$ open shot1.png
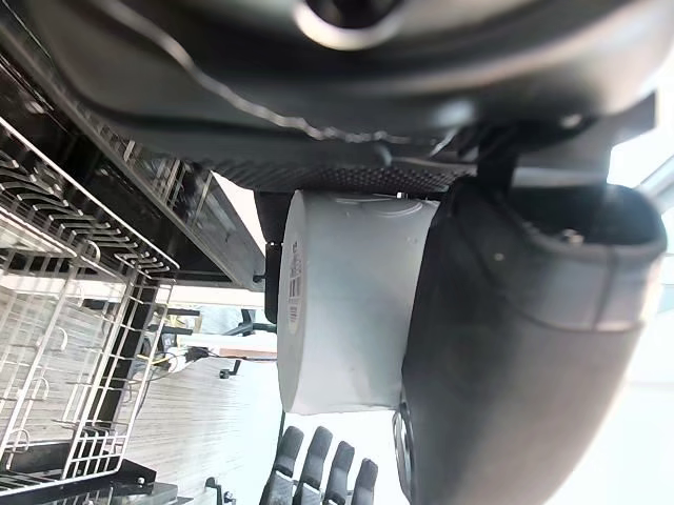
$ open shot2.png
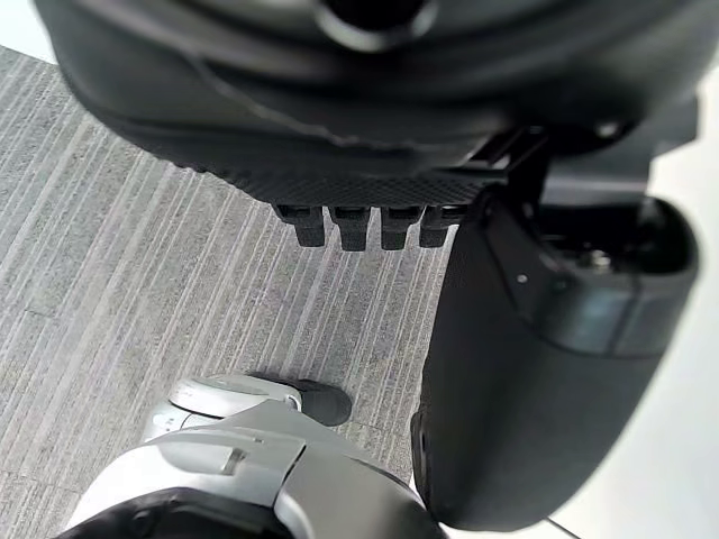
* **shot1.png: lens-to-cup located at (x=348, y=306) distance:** 8.3 cm
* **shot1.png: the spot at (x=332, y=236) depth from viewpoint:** 8.7 cm
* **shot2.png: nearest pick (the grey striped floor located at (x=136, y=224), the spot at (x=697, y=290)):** the spot at (x=697, y=290)
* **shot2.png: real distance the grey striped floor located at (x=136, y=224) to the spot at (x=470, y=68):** 65.8 cm
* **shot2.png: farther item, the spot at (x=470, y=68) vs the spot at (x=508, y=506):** the spot at (x=508, y=506)
